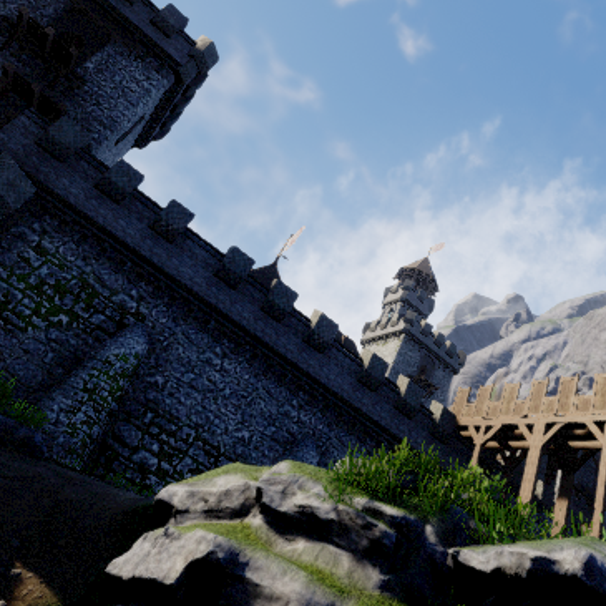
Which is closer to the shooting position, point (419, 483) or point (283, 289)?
point (419, 483)

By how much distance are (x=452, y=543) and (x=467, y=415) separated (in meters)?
24.0

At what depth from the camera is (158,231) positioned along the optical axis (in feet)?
88.4

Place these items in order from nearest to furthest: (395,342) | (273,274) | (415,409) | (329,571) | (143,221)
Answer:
1. (329,571)
2. (143,221)
3. (415,409)
4. (273,274)
5. (395,342)

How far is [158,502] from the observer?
1224 cm

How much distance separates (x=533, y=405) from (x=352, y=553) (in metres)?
22.3

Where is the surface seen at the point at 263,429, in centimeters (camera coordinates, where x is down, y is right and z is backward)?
(607, -175, -2856)

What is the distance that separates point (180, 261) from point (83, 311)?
4662mm

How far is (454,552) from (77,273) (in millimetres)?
21845

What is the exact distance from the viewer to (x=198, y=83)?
34335 millimetres

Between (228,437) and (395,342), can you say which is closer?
(228,437)

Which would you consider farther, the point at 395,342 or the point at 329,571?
the point at 395,342

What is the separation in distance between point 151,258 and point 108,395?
6.52 metres

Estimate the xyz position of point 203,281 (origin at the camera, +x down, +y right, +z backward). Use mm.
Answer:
(-1280, -4800, -27865)

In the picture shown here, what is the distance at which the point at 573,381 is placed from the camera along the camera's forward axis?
27122 mm

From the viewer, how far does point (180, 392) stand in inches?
1062

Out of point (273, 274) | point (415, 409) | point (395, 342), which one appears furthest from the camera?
point (395, 342)

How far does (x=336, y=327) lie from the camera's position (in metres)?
30.5

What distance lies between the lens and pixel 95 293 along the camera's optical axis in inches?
1021

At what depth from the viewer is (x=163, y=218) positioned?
26.9m

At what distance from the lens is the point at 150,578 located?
981cm

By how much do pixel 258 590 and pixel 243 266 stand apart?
20.5m

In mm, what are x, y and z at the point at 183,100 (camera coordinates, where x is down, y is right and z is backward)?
(-14027, -8072, -36405)
